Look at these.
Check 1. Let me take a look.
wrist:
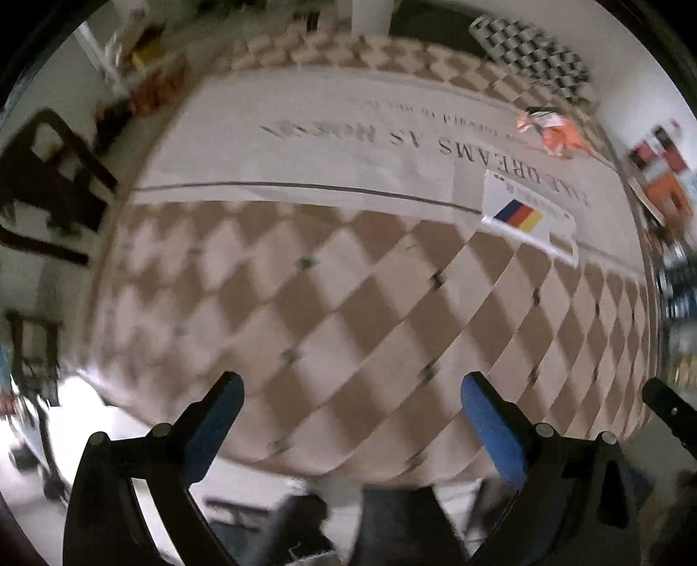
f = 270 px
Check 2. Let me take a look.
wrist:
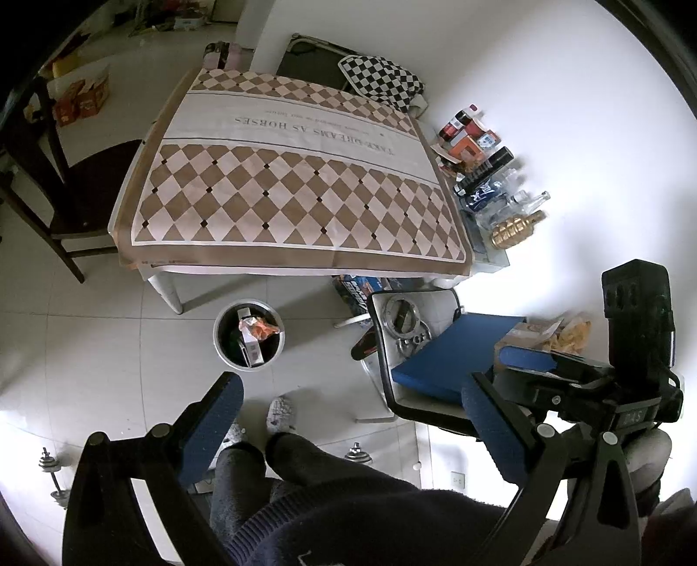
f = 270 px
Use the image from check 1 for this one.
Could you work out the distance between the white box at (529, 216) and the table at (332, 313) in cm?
25.9
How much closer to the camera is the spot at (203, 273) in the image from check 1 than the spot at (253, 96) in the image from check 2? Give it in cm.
35.6
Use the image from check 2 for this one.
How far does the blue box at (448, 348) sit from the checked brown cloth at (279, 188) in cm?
70.0
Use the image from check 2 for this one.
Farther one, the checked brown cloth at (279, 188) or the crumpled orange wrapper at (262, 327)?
crumpled orange wrapper
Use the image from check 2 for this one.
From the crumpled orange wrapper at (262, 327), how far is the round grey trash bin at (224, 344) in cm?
15.9
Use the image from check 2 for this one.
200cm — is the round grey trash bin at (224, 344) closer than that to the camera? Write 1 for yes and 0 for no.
1
